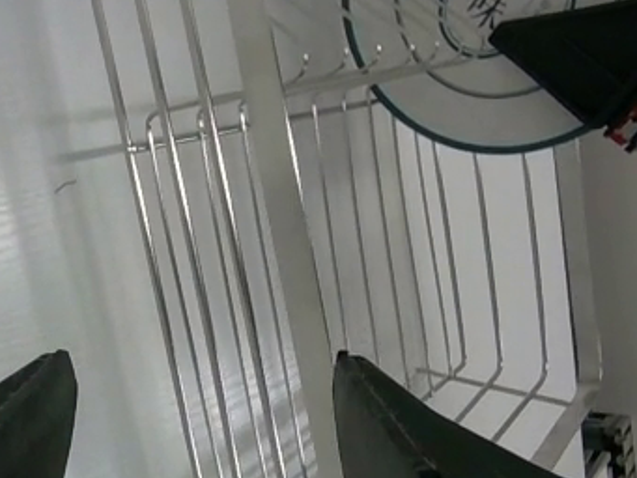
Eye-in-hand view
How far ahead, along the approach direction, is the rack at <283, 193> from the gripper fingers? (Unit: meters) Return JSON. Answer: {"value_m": 0.079}
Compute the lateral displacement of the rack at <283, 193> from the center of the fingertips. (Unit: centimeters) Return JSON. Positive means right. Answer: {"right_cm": 2.2}
